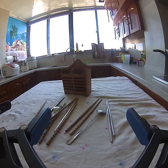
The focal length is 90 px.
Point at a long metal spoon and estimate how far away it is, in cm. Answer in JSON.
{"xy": [86, 126], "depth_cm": 24.2}
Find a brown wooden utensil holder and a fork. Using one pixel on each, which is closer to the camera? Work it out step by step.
Brown wooden utensil holder: pixel (76, 81), depth ≈ 44.6 cm
Fork: pixel (57, 107), depth ≈ 33.9 cm
Comparison: 33.9 < 44.6
Closer: fork
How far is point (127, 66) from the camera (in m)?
1.103
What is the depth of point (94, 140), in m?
0.189
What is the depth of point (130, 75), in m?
0.653
